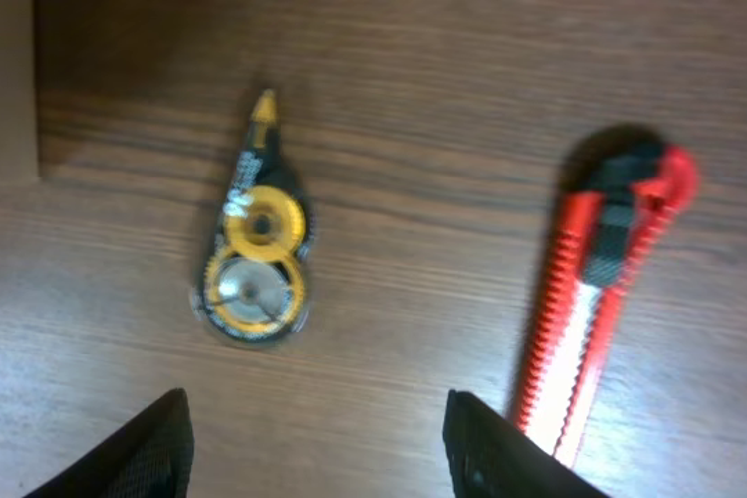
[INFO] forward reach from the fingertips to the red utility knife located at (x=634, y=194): 76 millimeters
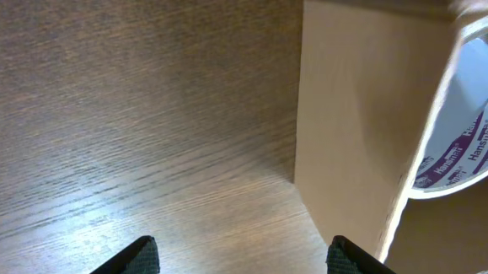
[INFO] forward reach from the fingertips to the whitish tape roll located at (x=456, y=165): 61 millimeters
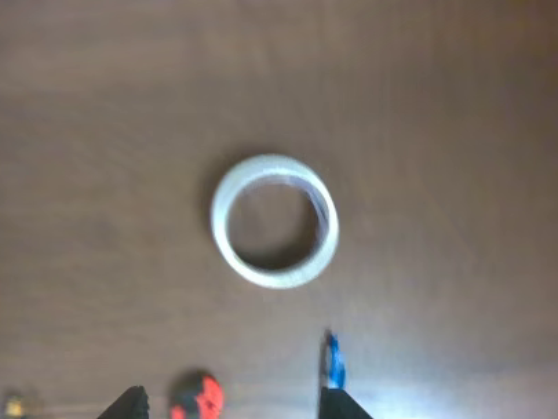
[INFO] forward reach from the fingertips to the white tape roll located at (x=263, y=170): 263 millimeters
